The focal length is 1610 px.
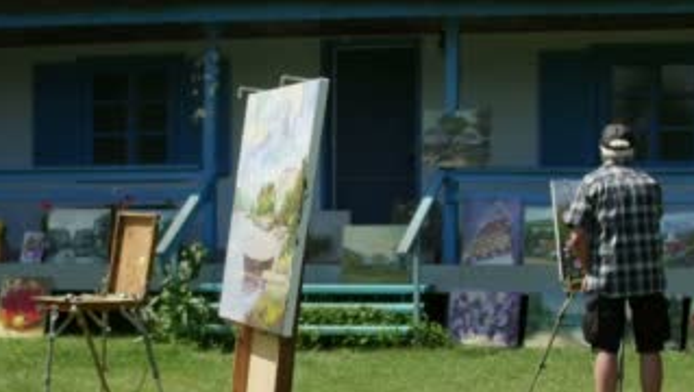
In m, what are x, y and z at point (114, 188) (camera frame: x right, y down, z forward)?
(-2.25, -0.07, 15.49)

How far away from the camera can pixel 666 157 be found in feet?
50.3

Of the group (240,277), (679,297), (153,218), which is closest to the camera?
(240,277)

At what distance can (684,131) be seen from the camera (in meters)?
15.3

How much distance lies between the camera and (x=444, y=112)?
13698 millimetres

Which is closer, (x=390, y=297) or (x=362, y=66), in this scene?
(x=390, y=297)

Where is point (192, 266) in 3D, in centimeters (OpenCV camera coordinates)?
(-130, 59, 1346)

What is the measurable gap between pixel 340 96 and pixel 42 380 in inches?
227

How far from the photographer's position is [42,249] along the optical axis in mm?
14662

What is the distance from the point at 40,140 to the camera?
54.2 ft

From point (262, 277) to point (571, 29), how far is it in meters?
10.9

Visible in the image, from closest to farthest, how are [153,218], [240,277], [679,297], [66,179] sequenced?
[240,277]
[153,218]
[679,297]
[66,179]

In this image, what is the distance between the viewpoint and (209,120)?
14.6 meters

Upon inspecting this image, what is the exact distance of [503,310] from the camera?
13.3m

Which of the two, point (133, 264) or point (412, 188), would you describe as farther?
point (412, 188)

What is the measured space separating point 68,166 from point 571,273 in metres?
7.18

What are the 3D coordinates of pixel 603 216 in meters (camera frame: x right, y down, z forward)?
(1.39, 0.11, 8.72)

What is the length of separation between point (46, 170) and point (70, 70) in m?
1.82

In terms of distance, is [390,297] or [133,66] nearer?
[390,297]

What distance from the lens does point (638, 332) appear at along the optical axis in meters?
8.70

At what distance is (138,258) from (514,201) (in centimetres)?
547

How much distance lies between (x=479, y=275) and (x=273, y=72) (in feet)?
12.0

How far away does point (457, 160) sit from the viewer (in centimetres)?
1365
